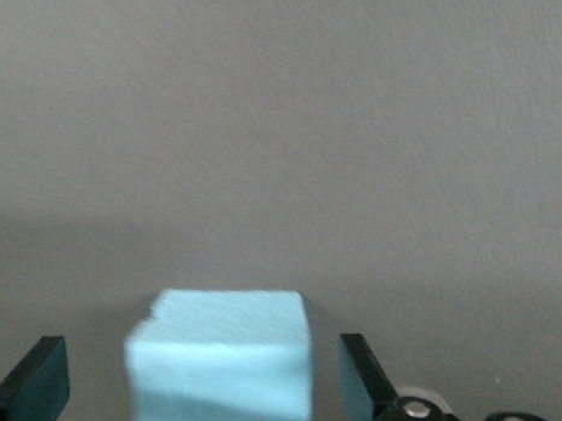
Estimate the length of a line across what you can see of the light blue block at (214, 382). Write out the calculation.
Real size: about 6.2 cm
Edges: (130, 382), (312, 382)
Size in pixels = 312 - 130 = 182 px
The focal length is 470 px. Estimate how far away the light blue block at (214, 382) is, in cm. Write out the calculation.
Depth = focal length * real size / size in pixels = 470 * 6.2 / 182 = 16.0 cm
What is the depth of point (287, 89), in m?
0.20
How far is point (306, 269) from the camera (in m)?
0.20
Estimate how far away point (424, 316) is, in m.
0.20
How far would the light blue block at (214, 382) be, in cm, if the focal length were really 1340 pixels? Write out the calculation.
Depth = focal length * real size / size in pixels = 1340 * 6.2 / 182 = 45.6 cm
